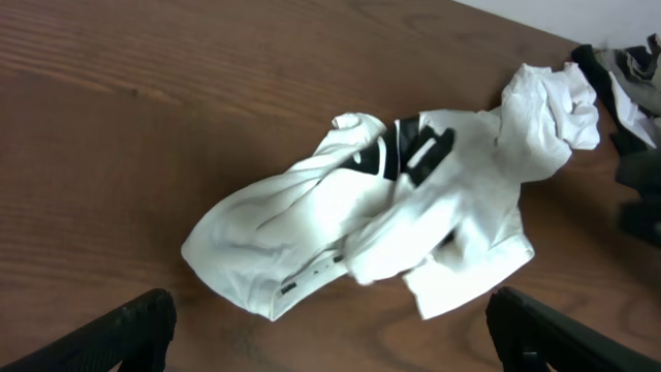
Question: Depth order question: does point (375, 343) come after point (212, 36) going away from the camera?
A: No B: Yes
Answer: A

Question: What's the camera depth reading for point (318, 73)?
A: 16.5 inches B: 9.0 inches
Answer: A

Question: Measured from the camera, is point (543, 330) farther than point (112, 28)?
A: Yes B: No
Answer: B

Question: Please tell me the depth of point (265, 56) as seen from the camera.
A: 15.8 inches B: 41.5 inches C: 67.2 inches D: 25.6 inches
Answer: A

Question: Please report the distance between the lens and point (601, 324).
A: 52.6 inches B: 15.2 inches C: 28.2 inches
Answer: B

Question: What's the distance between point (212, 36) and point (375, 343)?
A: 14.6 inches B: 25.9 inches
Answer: A

